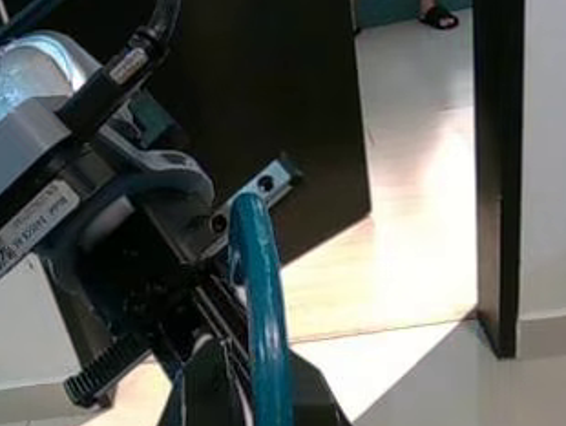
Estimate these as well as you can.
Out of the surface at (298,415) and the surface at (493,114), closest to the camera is the surface at (298,415).
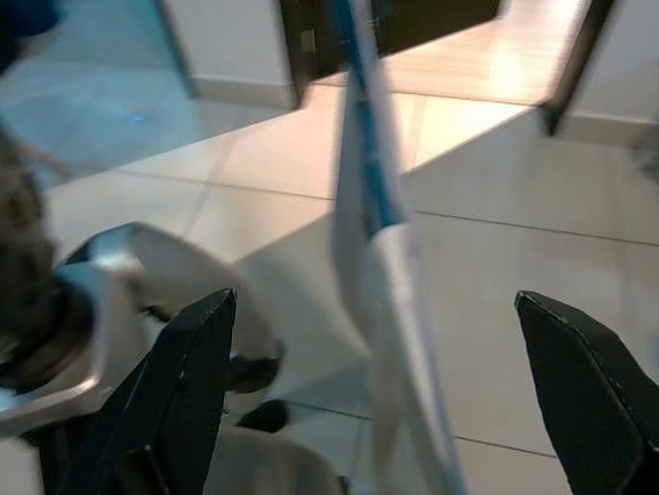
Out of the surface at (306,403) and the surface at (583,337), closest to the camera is the surface at (583,337).
